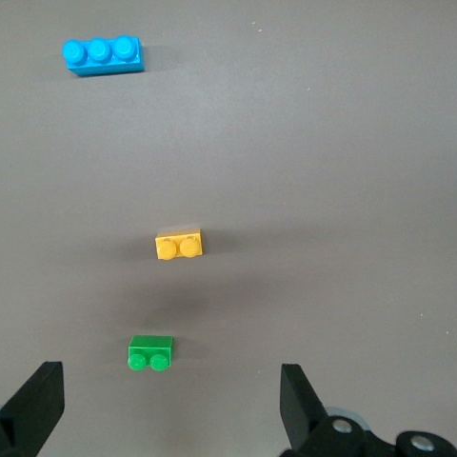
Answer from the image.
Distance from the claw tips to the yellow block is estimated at 0.355 m.
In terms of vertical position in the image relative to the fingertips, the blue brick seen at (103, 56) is further up.
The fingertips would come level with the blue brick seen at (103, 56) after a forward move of 0.311 m.
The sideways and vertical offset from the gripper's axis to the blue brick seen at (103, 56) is 0.106 m to the left and 0.253 m up.
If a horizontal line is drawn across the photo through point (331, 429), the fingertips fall above it.
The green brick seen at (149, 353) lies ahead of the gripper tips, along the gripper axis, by 0.368 m.
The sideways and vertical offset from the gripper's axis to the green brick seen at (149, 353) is 0.060 m to the left and 0.149 m down.
